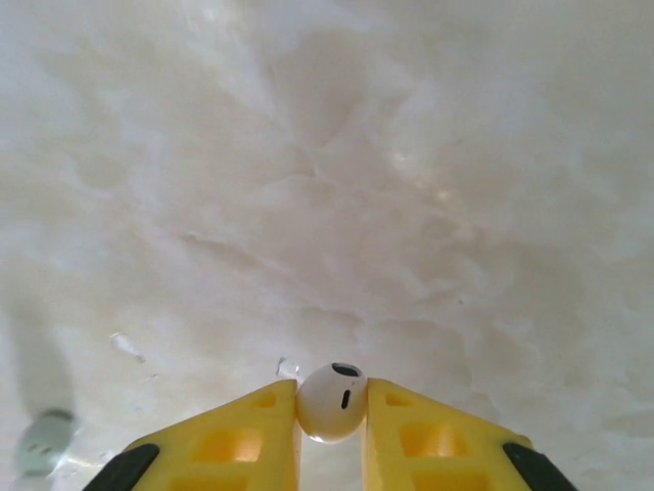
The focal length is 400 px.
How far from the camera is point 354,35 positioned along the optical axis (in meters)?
0.089

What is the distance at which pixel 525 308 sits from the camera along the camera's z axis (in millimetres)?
125

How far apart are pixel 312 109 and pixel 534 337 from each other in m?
0.101

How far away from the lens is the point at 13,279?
0.112 metres

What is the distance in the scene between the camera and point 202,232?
0.109 metres

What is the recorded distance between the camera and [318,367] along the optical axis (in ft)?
0.433

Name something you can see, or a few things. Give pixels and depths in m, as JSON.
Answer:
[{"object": "white earbud", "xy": [330, 398], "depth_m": 0.080}]

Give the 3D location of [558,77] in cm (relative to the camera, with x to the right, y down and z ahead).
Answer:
(5.5, -4.1, 9.5)

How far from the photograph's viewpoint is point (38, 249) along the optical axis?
0.109m

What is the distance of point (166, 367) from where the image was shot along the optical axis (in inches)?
5.09

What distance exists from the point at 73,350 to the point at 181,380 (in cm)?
3.4

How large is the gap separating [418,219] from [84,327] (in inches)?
4.11

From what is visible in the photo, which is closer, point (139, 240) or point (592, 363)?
point (139, 240)

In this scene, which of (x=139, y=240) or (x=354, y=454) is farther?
(x=354, y=454)

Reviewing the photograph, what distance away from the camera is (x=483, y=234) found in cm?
11.3

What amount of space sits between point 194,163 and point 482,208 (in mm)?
77

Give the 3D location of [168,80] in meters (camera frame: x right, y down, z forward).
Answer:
(-0.036, -0.039, 0.091)

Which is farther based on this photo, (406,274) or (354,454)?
(354,454)
